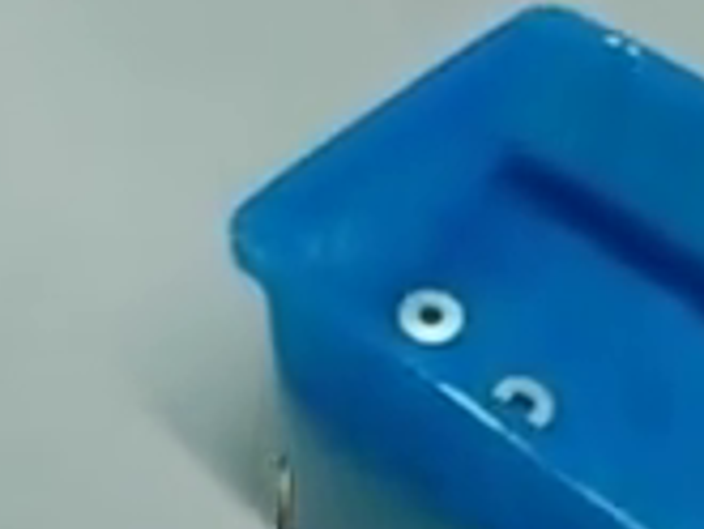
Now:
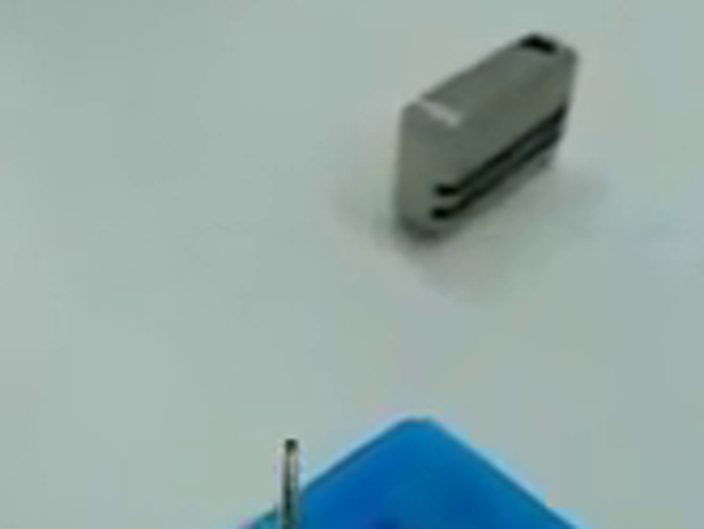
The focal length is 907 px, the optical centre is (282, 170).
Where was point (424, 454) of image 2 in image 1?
[550, 41]
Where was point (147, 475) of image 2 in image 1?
[239, 134]
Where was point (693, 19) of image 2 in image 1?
out of view
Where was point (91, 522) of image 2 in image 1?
[182, 186]
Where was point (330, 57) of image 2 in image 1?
out of view
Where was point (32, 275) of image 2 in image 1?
out of view
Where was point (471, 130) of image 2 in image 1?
out of view
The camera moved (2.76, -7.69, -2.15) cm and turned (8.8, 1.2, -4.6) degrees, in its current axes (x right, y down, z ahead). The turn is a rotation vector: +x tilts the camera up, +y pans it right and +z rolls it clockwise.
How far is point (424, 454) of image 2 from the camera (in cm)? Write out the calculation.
In image 1: (550, 41)
Lens distortion: too large to triangulate
Depth ≈ 26.0 cm
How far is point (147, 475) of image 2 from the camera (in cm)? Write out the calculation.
In image 1: (239, 134)
Lens distortion: too large to triangulate
Depth ≈ 30.7 cm
